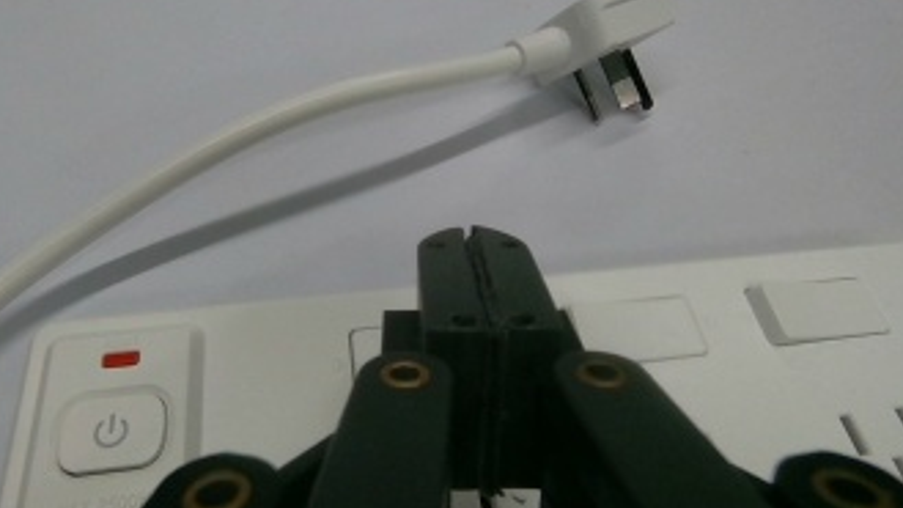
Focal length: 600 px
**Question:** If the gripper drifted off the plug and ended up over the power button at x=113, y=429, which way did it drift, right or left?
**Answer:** left

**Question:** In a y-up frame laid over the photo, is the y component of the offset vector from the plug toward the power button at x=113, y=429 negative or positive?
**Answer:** negative

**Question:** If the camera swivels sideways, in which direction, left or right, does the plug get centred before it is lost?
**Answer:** right

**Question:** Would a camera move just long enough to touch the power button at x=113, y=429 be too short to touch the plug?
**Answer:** yes

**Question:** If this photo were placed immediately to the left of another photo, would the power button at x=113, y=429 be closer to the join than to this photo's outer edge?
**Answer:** no

